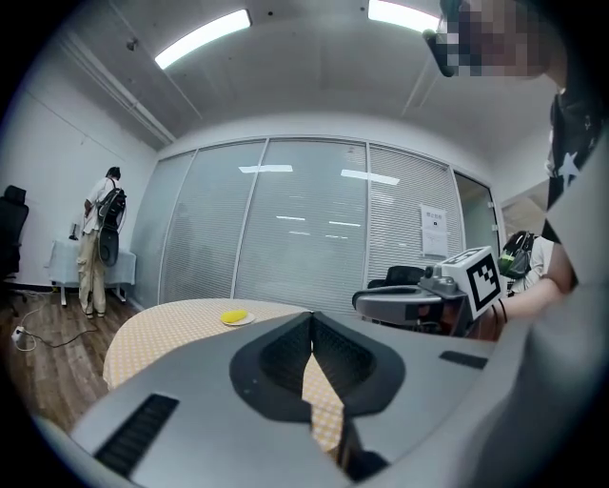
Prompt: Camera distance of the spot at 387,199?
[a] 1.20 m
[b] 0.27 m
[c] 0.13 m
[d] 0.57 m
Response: a

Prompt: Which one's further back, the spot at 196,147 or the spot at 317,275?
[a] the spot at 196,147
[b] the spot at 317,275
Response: a

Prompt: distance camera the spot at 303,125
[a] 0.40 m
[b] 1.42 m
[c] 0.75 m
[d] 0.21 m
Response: b

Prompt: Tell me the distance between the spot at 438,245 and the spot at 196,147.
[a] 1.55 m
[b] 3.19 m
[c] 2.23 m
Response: b

